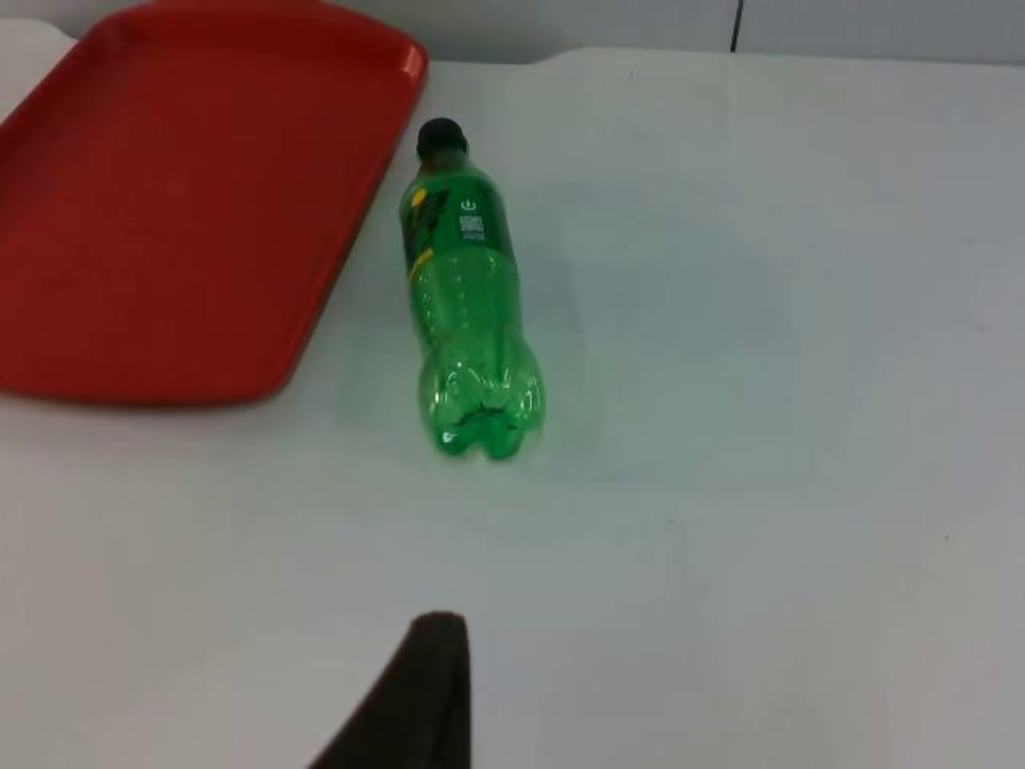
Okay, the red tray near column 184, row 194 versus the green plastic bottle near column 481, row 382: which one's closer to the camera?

green plastic bottle

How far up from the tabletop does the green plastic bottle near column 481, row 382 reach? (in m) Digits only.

0.061

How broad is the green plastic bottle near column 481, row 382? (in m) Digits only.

0.056

